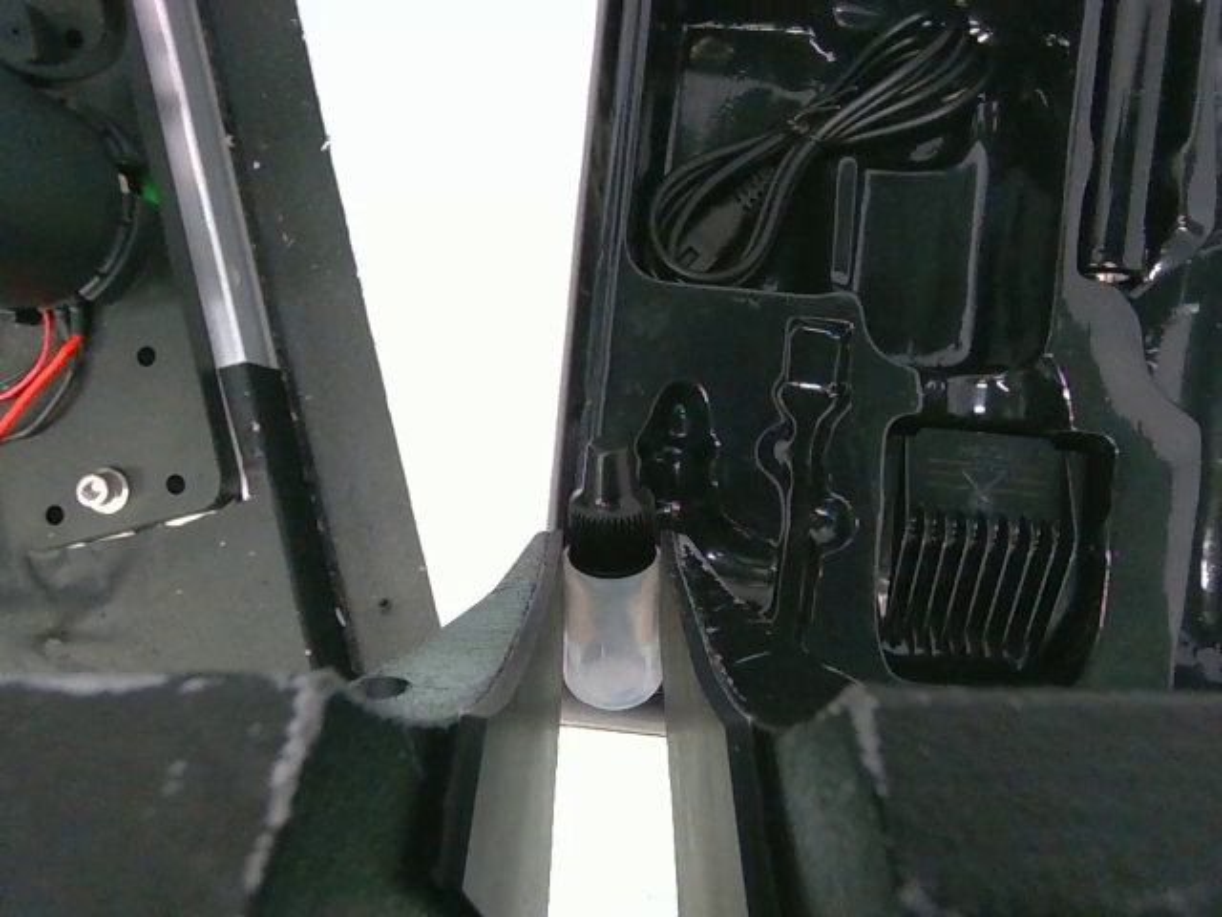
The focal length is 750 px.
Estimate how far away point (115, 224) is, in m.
0.216
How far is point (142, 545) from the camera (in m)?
0.231
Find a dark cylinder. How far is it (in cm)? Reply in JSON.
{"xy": [62, 195], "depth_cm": 19.7}
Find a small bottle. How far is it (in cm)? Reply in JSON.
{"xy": [613, 644], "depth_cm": 13.9}
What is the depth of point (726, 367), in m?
0.173
